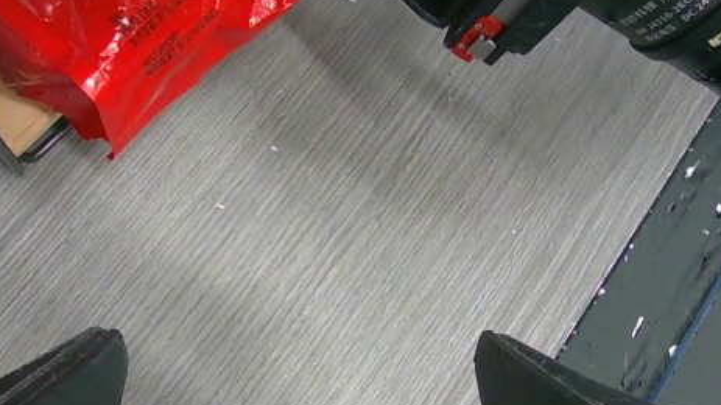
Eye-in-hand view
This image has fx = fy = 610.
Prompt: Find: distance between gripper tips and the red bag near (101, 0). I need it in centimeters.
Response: 11.2

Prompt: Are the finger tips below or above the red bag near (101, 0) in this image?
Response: below

